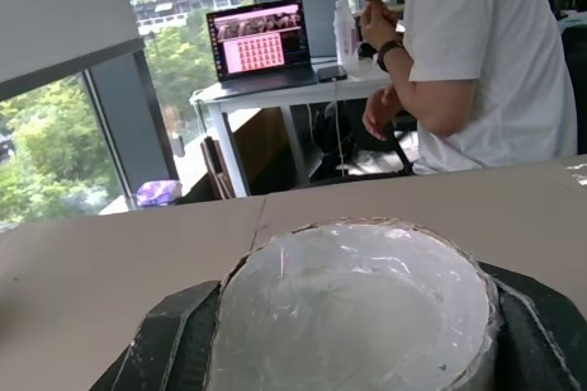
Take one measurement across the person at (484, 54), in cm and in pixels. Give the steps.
True span ~ 30.2 cm
Opposite edges: (386, 67), (562, 45)
Span in pixels = sqrt((562 - 386)**2 + (67 - 45)**2) = 177 px
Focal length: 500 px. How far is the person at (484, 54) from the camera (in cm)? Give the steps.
Distance from the camera = focal length * true span / span in pixels = 500 * 30.2 / 177 = 85.3 cm
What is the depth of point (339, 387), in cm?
7.5
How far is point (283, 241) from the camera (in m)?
0.106
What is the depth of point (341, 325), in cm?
8.7
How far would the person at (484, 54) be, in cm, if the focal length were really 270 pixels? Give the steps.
Distance from the camera = focal length * true span / span in pixels = 270 * 30.2 / 177 = 46.1 cm
